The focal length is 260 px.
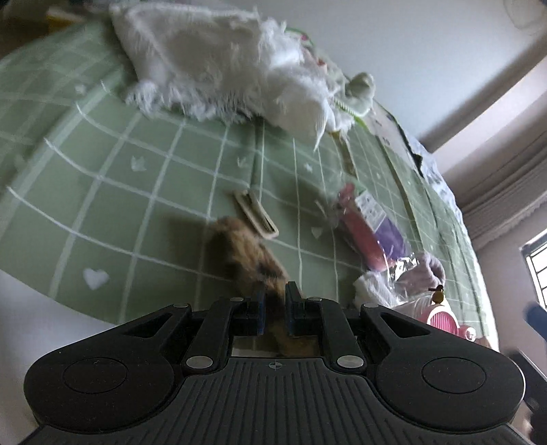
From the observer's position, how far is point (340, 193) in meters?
0.294

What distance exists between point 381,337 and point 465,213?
2.083m

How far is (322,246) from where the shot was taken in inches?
10.40

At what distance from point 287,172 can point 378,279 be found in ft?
0.524

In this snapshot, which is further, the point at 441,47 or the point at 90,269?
the point at 441,47

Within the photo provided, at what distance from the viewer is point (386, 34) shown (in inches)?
34.77

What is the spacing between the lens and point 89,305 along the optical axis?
0.117 metres

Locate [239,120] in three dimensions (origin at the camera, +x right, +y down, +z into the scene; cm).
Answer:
(-4.0, -12.0, 27.3)

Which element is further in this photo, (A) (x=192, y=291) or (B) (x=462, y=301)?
(B) (x=462, y=301)

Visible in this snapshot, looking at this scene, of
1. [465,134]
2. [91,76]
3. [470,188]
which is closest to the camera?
[91,76]

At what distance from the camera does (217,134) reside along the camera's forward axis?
25.4 centimetres

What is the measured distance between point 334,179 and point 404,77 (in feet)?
3.837

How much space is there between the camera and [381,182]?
0.461 metres

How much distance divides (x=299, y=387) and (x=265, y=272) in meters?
0.122

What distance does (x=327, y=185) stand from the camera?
32.9cm

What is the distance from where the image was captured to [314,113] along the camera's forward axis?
24.6 centimetres

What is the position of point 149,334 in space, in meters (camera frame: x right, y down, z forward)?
(-0.043, 0.037, 0.075)
